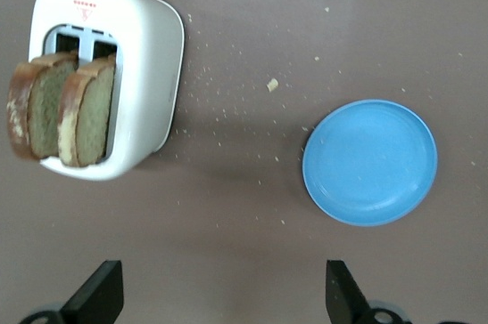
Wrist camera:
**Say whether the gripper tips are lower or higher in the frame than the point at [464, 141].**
lower

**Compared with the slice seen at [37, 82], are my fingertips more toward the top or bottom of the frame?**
bottom

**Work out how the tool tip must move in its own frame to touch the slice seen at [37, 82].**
left 0.183 m, then up 0.099 m, then forward 0.159 m

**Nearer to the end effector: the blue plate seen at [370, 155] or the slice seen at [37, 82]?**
the slice

